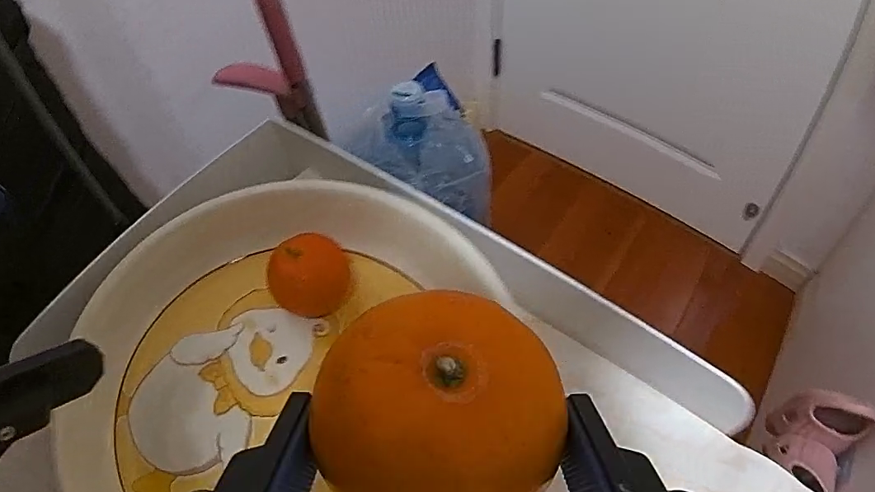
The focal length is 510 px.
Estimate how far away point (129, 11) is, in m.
0.496
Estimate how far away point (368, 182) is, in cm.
22.5
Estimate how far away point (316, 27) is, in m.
0.773
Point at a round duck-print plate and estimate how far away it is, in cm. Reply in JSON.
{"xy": [208, 360], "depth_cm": 20.5}
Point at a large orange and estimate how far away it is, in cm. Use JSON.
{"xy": [436, 400], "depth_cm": 9.0}
